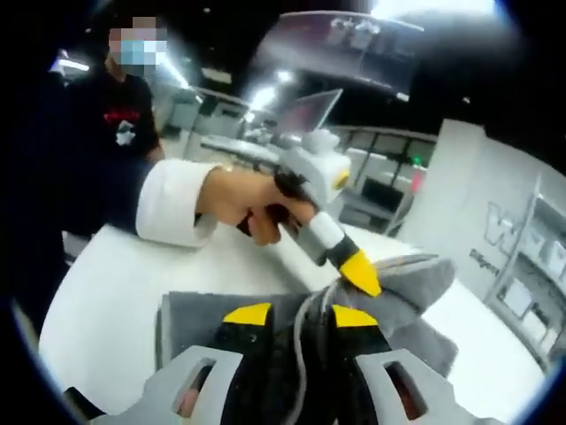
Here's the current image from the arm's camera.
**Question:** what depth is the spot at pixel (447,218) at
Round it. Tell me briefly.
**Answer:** From the viewpoint of this photo, the spot at pixel (447,218) is 73 in away.

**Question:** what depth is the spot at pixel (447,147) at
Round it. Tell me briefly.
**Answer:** From the viewpoint of this photo, the spot at pixel (447,147) is 73 in away.

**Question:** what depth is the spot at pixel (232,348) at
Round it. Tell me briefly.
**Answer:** From the viewpoint of this photo, the spot at pixel (232,348) is 3 in away.

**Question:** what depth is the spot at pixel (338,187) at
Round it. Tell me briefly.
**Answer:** From the viewpoint of this photo, the spot at pixel (338,187) is 9 in away.

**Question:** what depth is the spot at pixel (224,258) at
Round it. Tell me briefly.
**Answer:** From the viewpoint of this photo, the spot at pixel (224,258) is 9 in away.

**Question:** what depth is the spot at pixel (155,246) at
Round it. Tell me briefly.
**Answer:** From the viewpoint of this photo, the spot at pixel (155,246) is 7 in away.

